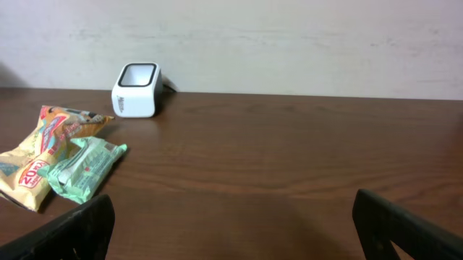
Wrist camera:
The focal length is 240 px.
Operator: How far are the pincers' tips from the green packet?
Robot: 28.7 cm
